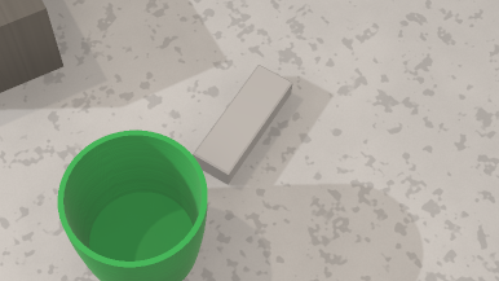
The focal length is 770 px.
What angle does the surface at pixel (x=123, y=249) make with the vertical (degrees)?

Roughly 90 deg

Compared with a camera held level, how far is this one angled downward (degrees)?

Roughly 61 deg

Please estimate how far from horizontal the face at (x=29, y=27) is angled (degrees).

Roughly 90 deg

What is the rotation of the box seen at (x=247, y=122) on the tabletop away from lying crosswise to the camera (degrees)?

Roughly 59 deg

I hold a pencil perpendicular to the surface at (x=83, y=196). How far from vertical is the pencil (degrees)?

Roughly 86 deg

